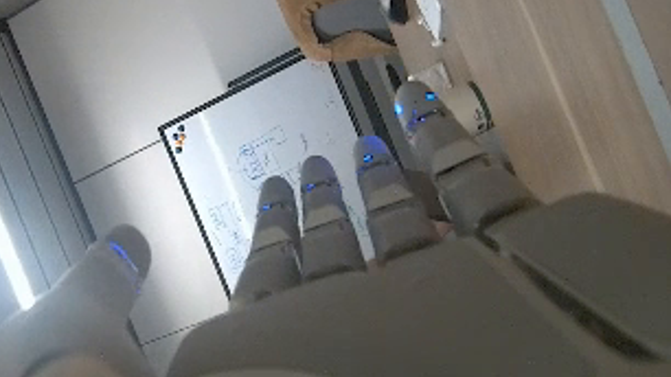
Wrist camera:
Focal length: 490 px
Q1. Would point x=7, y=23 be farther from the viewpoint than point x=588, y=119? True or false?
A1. True

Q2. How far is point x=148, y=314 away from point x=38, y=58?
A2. 1.35 meters or so.

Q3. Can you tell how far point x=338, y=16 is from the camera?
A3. Maybe 1.71 meters.

